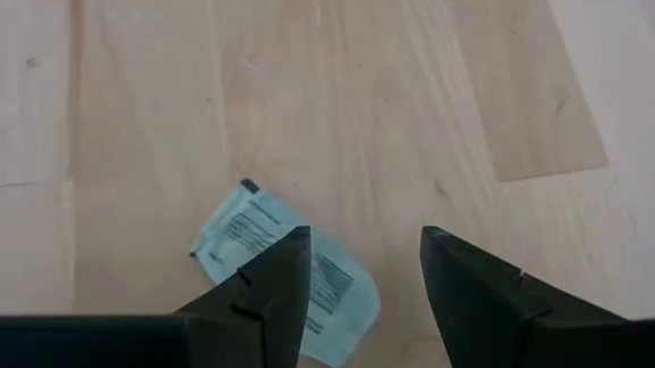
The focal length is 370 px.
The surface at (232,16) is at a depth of 143 mm.
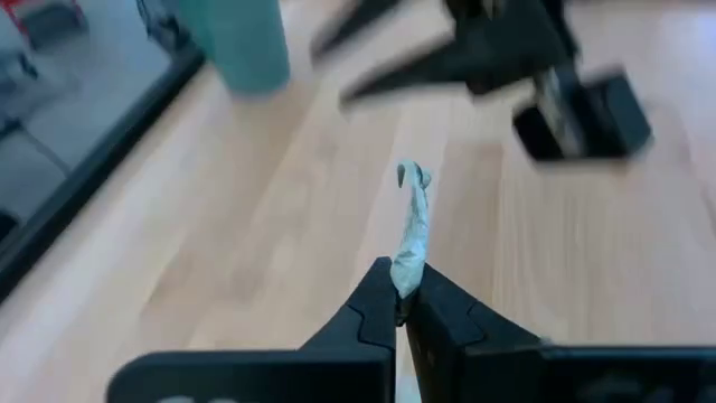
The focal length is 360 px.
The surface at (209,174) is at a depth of 321 mm.
